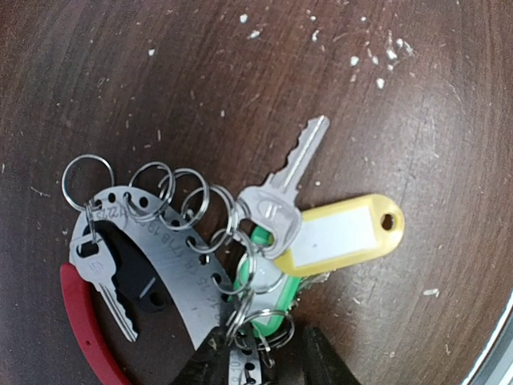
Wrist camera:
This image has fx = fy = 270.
Is the left half of the image free of the key seen at (94, 264)? Answer: No.
To centre the yellow tag seen at (346, 233) in the frame, would a left or right pan of the camera help? Answer: Right.
Once the image is turned upside down by a half-turn rotation, is the key seen at (94, 264) on the right or left of the yellow tag seen at (346, 233)? Answer: Right.
